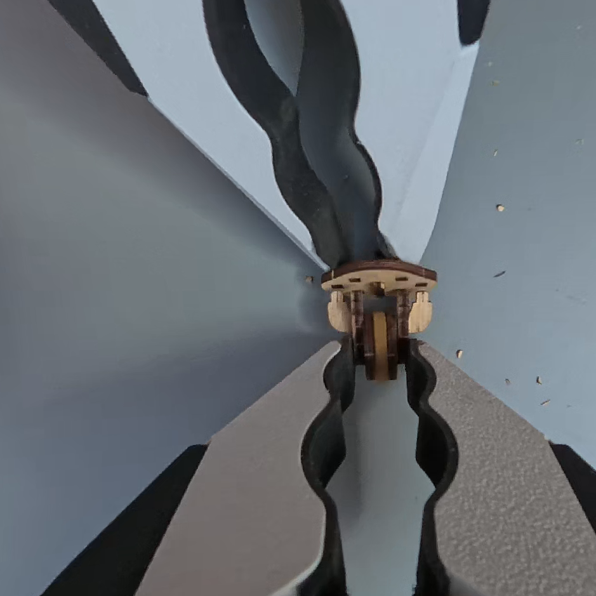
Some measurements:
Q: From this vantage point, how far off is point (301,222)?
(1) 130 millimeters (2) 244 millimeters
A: (1)
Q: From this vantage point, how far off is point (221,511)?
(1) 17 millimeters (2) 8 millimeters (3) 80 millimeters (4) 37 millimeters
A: (3)
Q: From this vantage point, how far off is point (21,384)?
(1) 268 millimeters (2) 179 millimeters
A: (2)
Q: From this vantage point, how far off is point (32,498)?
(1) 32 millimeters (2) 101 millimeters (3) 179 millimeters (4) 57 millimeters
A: (3)
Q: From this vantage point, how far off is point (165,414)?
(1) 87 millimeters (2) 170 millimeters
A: (2)
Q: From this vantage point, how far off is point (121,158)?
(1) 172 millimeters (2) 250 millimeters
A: (1)
